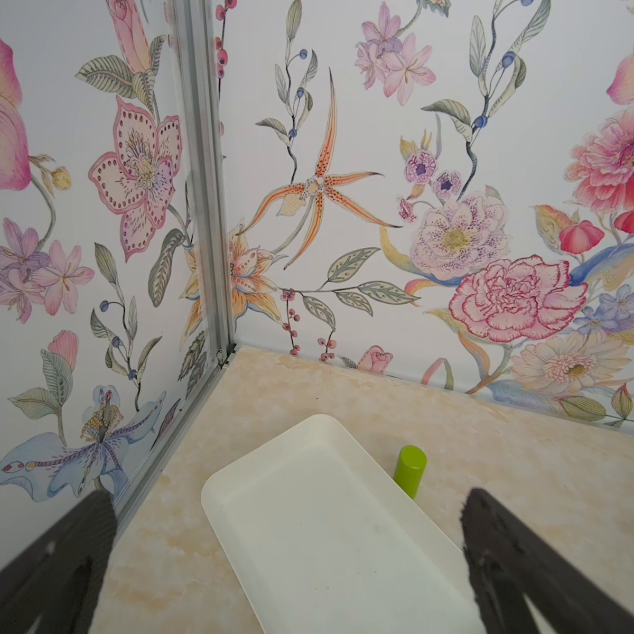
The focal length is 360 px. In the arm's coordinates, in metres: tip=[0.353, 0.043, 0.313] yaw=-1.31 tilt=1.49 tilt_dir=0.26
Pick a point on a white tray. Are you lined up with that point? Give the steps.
White tray: at (342, 560)
Where the gripper would land if it went straight down: below the image
Offset right in the image: about 0.064 m
Offset up in the image: about 0.131 m
Image right, in the arm's axes = (cos(yaw), sin(yaw)) = (cos(-1.31), sin(-1.31)) = (0.258, -0.966)
Image up, in the arm's axes = (-sin(yaw), cos(yaw)) = (0.966, 0.258)
Move = offset right * image right + offset up * image up = 0.064 * (0.258, -0.966) + 0.131 * (0.966, 0.258) = (0.143, -0.028) m
Target = tip + move = (0.353, 0.043) + (0.143, -0.028) = (0.496, 0.015) m
Length of the move = sqrt(0.143^2 + (-0.028)^2) = 0.146 m
Lined up (within 0.02 m)? 0.146 >= 0.02, so no
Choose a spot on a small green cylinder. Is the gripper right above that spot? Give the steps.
Small green cylinder: at (412, 460)
Where the gripper would land if it went straight down: below the image
Offset right in the image: about 0.145 m
Offset up in the image: about 0.200 m
Image right, in the arm's axes = (cos(yaw), sin(yaw)) = (cos(-1.31), sin(-1.31)) = (0.258, -0.966)
Image up, in the arm's axes = (-sin(yaw), cos(yaw)) = (0.966, 0.258)
Move = offset right * image right + offset up * image up = 0.145 * (0.258, -0.966) + 0.200 * (0.966, 0.258) = (0.231, -0.088) m
Target = tip + move = (0.353, 0.043) + (0.231, -0.088) = (0.584, -0.045) m
Length of the move = sqrt(0.231^2 + (-0.088)^2) = 0.247 m
Lined up (within 0.02 m)? 0.247 >= 0.02, so no
